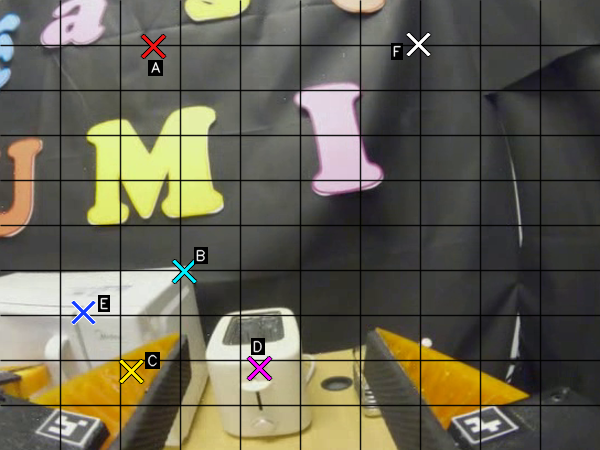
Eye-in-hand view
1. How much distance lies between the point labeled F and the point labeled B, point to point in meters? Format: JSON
{"result_m": 0.902}
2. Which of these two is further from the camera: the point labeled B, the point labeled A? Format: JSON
{"result": "point labeled A"}
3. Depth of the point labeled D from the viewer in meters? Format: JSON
{"result_m": 0.416}
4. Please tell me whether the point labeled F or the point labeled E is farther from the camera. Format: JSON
{"result": "point labeled F"}
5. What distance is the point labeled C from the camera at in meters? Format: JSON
{"result_m": 0.107}
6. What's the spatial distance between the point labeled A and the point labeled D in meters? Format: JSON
{"result_m": 0.956}
